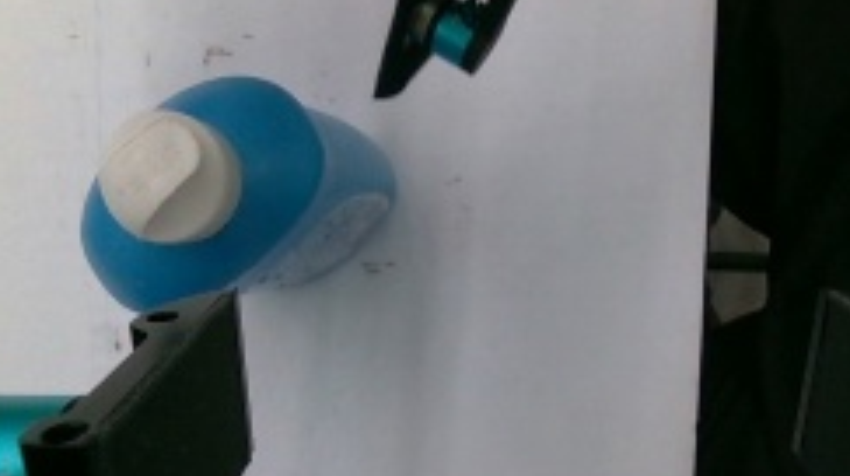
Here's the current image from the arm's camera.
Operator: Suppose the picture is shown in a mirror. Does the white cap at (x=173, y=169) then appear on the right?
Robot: Yes.
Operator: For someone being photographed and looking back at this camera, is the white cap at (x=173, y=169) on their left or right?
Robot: Right.
